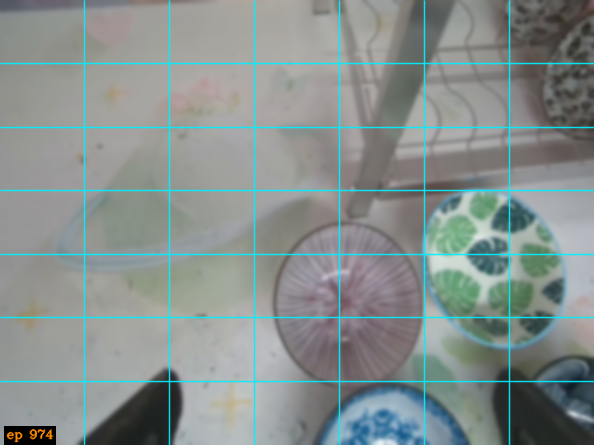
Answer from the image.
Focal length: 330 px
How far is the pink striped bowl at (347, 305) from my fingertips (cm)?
It's 19.9 centimeters.
